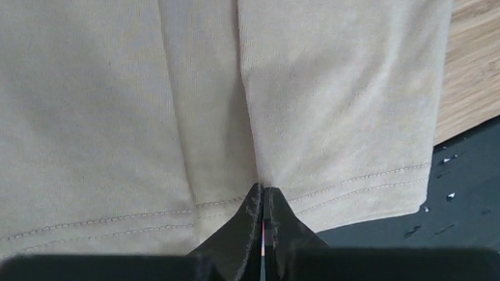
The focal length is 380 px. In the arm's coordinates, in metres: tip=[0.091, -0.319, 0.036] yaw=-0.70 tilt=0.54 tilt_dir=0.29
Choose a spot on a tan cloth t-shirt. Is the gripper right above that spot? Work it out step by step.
Tan cloth t-shirt: at (341, 61)
Going straight down, the gripper lands at: (247, 167)
Gap right in the image ≈ 0.041 m
Gap up in the image ≈ 0.046 m
Image right, in the arm's axes = (cos(yaw), sin(yaw)) = (cos(-0.70), sin(-0.70)) = (0.765, -0.644)
Image up, in the arm's axes = (-sin(yaw), cos(yaw)) = (0.644, 0.765)
Move = gap right × image right + gap up × image up = 0.041 × (0.765, -0.644) + 0.046 × (0.644, 0.765) = (0.061, 0.009) m
Goal = tip + move = (0.091, -0.319) + (0.061, 0.009) = (0.152, -0.310) m
Length of the move = √(0.061² + 0.009²) = 0.062 m
Lined up (within 0.02 m)? 0.062 ≥ 0.02, so no
